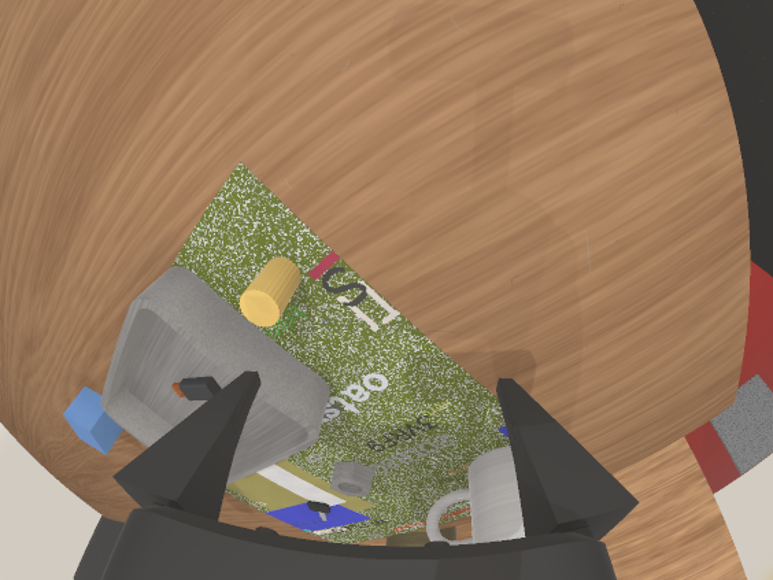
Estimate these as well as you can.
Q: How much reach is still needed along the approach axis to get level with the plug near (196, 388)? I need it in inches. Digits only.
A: 2
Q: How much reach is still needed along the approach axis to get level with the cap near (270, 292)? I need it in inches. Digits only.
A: 1
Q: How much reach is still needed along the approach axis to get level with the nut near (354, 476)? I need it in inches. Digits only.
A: 2
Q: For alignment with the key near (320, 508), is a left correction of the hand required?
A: Yes.
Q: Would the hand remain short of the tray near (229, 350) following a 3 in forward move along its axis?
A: No.
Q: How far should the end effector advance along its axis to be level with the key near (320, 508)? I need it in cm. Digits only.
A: 7
